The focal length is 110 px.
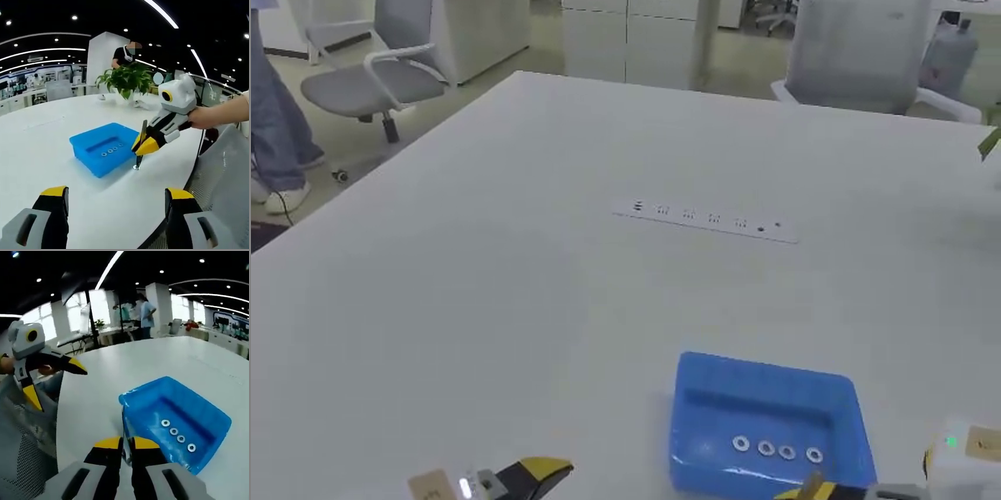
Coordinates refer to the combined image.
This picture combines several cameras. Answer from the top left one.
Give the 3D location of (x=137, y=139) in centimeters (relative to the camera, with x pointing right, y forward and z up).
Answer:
(2.8, 24.5, -3.3)

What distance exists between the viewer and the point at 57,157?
0.26 metres

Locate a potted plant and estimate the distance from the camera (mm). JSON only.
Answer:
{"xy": [127, 81], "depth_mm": 635}

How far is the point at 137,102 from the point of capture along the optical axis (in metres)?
0.80

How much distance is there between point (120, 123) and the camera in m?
0.51

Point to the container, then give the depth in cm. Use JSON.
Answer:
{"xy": [101, 147], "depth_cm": 31.7}

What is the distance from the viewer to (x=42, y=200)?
57 millimetres

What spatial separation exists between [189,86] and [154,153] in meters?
0.21

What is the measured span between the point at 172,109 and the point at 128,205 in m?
0.21

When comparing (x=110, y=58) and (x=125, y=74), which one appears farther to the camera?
(x=110, y=58)

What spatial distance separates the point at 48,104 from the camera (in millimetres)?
786

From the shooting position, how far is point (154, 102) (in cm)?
110.4

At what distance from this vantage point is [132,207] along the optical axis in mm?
160

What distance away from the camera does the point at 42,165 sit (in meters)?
0.21

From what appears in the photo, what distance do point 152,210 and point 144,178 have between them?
0.08 meters

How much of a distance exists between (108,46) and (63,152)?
315.4 cm

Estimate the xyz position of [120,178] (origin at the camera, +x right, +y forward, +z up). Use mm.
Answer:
(-9, 224, -117)

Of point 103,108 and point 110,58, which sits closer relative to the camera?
point 103,108

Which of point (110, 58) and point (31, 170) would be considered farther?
point (110, 58)
